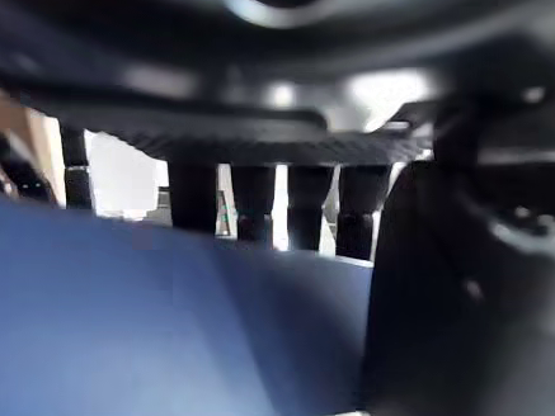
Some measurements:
**Question:** Can you tell me whether the spot at pixel (320, 136) or the spot at pixel (300, 316) is closer to the camera?
**Answer:** the spot at pixel (320, 136)

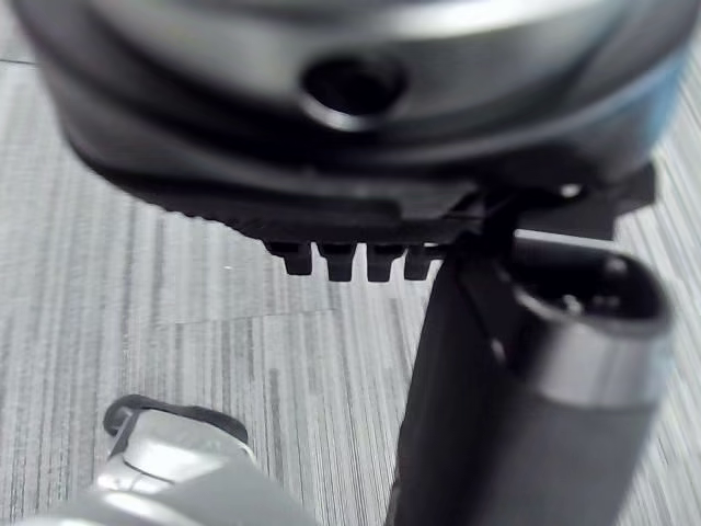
**Question:** Can you tell me whether the spot at pixel (152, 260) or the spot at pixel (420, 509) is closer to the camera?
**Answer:** the spot at pixel (420, 509)

